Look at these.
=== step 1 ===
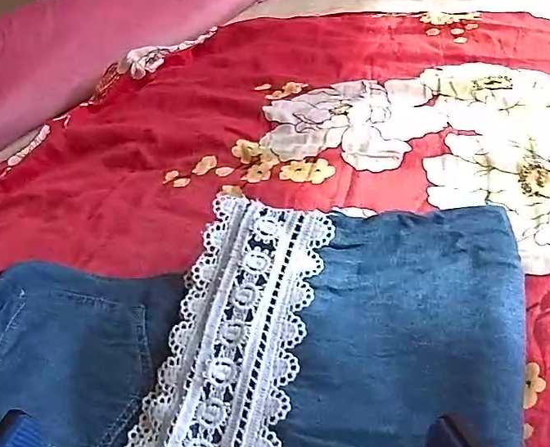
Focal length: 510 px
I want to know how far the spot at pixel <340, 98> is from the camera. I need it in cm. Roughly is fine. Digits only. 47
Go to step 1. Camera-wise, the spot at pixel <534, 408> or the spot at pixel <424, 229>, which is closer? spot at pixel <534, 408>
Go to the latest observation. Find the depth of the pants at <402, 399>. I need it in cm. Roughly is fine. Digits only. 20
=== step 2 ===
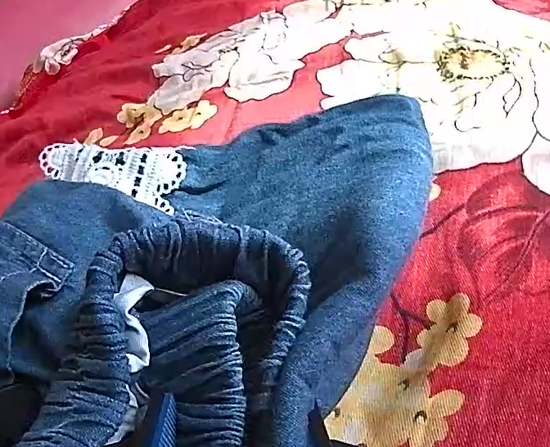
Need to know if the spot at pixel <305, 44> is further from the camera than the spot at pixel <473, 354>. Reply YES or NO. YES
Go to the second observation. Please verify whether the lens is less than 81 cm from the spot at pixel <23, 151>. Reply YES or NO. YES
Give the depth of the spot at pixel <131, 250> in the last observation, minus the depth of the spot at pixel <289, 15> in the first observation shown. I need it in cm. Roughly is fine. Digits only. -71
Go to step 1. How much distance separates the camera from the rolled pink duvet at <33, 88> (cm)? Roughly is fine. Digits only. 69
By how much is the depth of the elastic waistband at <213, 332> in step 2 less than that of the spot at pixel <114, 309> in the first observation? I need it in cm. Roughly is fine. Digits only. 16
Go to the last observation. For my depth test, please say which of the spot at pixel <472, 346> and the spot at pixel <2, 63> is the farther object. spot at pixel <2, 63>
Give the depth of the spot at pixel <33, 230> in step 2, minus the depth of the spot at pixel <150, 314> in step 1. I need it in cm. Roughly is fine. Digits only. -10
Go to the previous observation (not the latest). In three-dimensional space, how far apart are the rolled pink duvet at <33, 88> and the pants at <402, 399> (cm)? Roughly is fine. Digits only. 70
